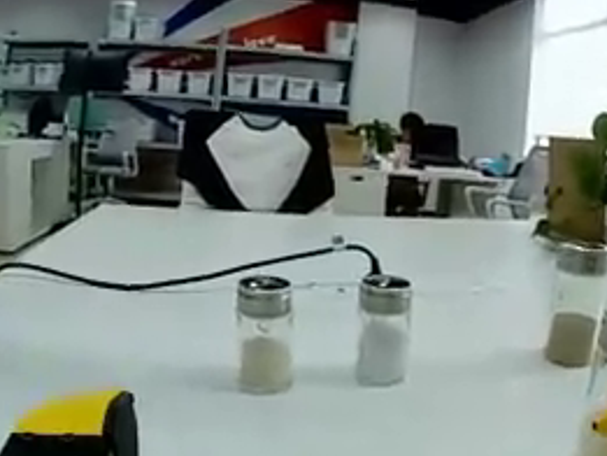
> Depth estimate for the surface at (x=338, y=133), please. In m, please. No need to be exact. Tell me briefly.
3.2 meters or so.
> the surface at (x=359, y=47) further than 2.2 meters from cam
Answer yes or no.
yes
> Compute the depth of the surface at (x=73, y=63) in camera coordinates. In m, please. No need to be exact. Tell me briefly.
Maybe 3.5 meters.
> Determine whether the surface at (x=303, y=63) or the surface at (x=231, y=233) is closer to the camera. Tell me briefly.
It's the surface at (x=231, y=233).
> How far is the surface at (x=94, y=10) from me, looking through this camera in m? No need to be exact. Tell me briefly.
5.0 meters.
> The surface at (x=47, y=29) — depth in m? No need to be exact. Tell me briefly.
The camera is 4.9 meters from the surface at (x=47, y=29).
> Please compute the straight-line distance between the surface at (x=231, y=233) and the surface at (x=94, y=10). In m, please. No need to be exact. Tell me briefly.
It comes to 5.3 meters.
